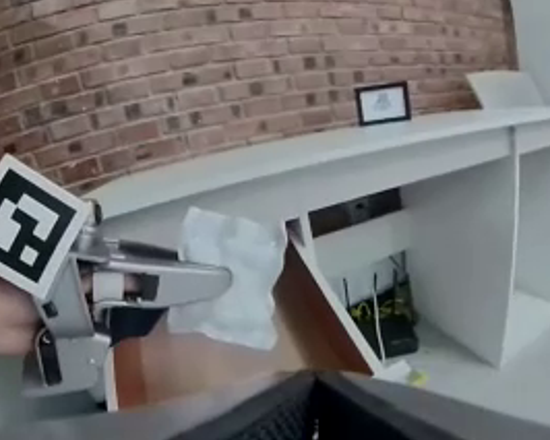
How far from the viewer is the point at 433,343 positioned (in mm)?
940

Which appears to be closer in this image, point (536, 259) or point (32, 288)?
point (32, 288)

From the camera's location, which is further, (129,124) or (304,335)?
(129,124)

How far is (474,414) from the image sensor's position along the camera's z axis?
0.227ft

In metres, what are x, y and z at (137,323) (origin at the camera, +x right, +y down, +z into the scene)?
(-0.120, 0.089, 0.260)

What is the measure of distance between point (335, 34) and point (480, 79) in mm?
611

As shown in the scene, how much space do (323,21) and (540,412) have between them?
1.377 m

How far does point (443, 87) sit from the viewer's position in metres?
1.130

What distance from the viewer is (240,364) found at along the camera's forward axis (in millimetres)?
443

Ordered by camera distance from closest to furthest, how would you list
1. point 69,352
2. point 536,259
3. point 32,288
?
point 32,288
point 69,352
point 536,259

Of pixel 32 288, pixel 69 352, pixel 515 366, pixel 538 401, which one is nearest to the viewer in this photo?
pixel 32 288

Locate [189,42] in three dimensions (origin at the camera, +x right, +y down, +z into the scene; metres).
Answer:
(-0.255, -0.504, 0.826)

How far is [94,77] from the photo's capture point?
2.541 ft

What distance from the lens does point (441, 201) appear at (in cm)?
82.9

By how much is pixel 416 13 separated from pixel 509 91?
508 mm

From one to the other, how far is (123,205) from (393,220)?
876 mm

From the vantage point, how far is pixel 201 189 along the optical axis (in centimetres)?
35.0

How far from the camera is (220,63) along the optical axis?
86.7 cm

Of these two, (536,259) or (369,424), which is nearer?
(369,424)

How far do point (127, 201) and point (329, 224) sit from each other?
809 millimetres

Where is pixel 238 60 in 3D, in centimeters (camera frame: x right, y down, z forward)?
(-11.6, -47.2, 88.0)

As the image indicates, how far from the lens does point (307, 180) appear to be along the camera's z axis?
0.440 m

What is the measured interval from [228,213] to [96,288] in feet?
0.742
